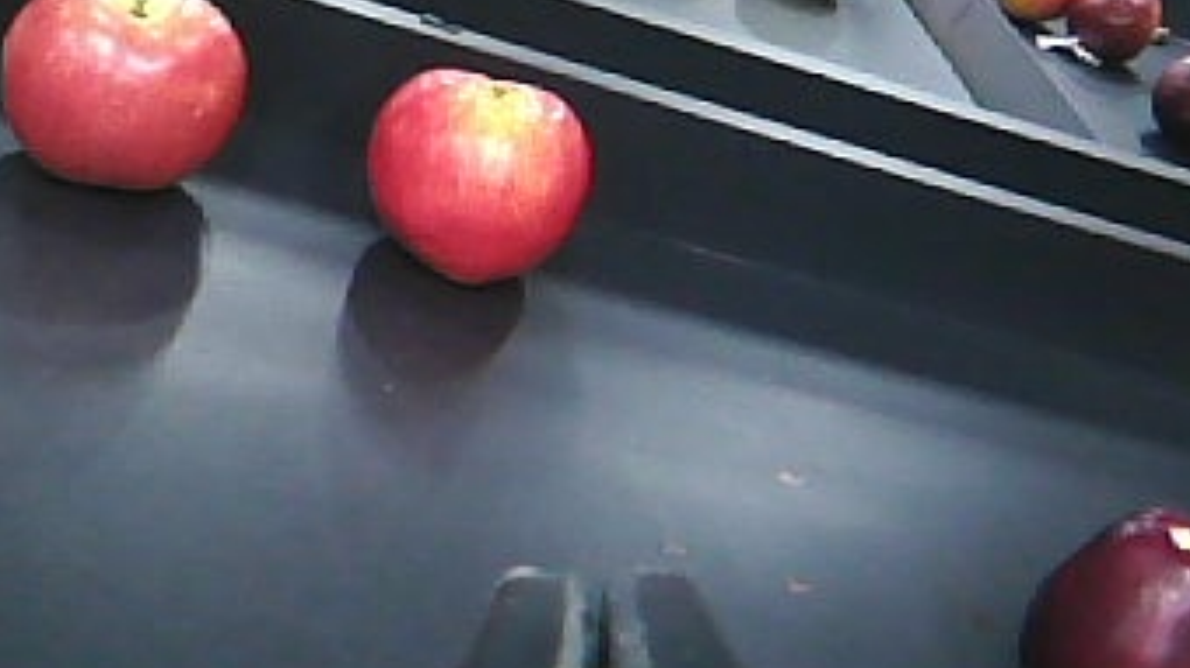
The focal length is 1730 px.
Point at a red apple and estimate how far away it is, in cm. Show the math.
Location: (124, 64)
Endpoints: (1, 76), (246, 76)
Apparent size = 246 − 1 = 245 px
Physical size ≈ 9.8 cm
Distance = focal length × physical size / apparent size = 1730 × 9.8 / 245 = 69.2 cm
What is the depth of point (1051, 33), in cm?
154.6
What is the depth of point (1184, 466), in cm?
84.6
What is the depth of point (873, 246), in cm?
89.9
